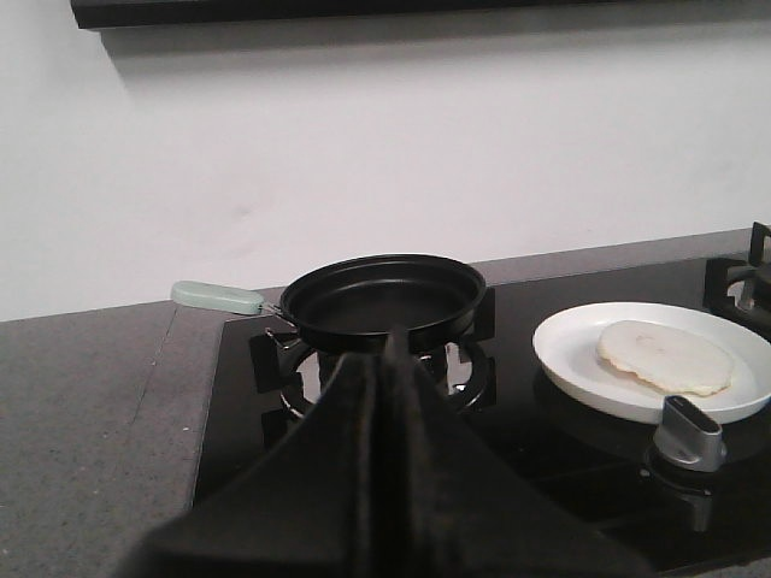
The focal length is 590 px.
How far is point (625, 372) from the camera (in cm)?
46.5
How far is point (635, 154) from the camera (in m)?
0.790
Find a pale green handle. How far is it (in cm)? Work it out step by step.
Pixel: (205, 295)
Edges: (171, 290), (267, 305)
Span in pixels = √((267 − 171)² + (305 − 290)²) = 97 px
Actual span ≈ 6.9 cm
Depth = focal length × actual span ÷ span in pixels = 590 × 6.9 ÷ 97 = 42.0 cm
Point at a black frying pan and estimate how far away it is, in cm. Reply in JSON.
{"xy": [343, 306], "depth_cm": 52.3}
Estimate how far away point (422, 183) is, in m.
0.749
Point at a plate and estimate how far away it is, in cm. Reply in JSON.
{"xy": [566, 337], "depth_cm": 53.0}
